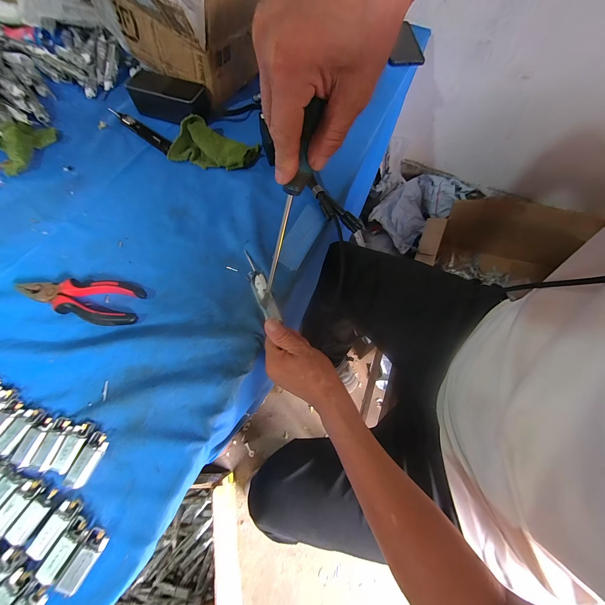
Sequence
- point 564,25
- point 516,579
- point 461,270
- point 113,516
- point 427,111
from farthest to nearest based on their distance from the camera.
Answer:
1. point 461,270
2. point 427,111
3. point 564,25
4. point 516,579
5. point 113,516

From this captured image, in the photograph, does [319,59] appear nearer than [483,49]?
Yes

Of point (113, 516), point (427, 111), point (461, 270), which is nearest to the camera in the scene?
point (113, 516)

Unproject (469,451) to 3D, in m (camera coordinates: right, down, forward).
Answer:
(0.210, 0.188, 0.333)

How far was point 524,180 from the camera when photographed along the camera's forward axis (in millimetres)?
833

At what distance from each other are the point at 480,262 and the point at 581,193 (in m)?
0.317

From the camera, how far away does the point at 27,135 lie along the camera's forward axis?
0.445m

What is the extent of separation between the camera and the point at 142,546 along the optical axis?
0.817 ft

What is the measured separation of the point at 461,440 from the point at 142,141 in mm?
679

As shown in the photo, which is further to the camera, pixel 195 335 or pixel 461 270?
pixel 461 270

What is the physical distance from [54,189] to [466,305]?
71.2 cm

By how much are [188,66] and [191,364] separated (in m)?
0.489

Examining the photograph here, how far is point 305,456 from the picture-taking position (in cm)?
46.4

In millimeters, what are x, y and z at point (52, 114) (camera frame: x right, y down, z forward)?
(-456, -344, 483)

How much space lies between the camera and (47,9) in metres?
0.502

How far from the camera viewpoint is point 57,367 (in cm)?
30.8

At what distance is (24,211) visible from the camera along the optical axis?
39.9 centimetres

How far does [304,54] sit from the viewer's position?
0.143 metres

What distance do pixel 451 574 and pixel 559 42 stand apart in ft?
3.118

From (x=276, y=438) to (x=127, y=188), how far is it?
79.1 cm

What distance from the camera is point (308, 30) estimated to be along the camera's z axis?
138 mm

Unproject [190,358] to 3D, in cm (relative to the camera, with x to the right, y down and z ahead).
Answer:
(-13.6, 6.8, 32.2)
